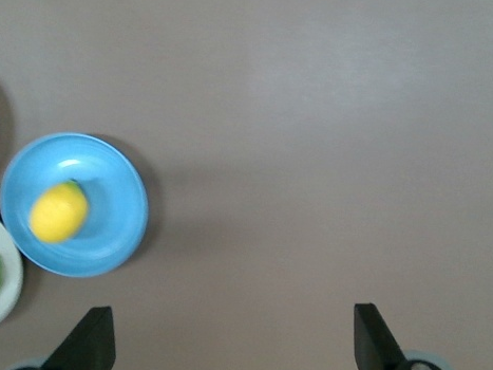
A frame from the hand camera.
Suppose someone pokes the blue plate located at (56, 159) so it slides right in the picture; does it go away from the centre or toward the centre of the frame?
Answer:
toward the centre
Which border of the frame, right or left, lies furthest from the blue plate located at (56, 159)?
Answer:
right
